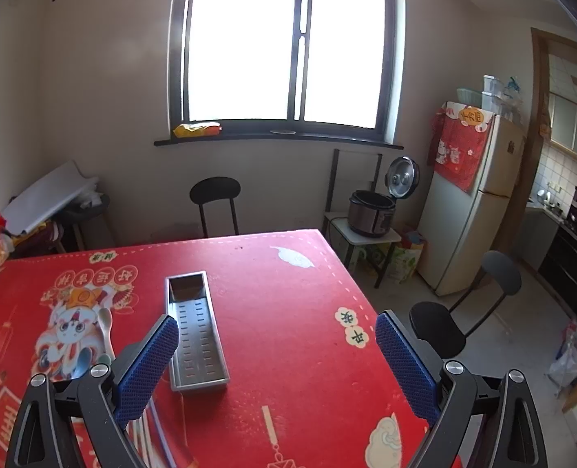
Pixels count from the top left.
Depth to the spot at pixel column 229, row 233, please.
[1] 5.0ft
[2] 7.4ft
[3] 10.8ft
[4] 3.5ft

1

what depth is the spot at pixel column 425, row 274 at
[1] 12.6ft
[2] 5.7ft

2

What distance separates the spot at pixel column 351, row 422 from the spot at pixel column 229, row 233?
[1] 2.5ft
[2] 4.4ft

2

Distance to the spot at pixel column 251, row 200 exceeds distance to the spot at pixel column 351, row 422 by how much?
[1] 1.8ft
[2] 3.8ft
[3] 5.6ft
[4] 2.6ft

2

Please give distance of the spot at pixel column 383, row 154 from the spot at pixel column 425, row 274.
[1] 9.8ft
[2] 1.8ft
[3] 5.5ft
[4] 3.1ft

4

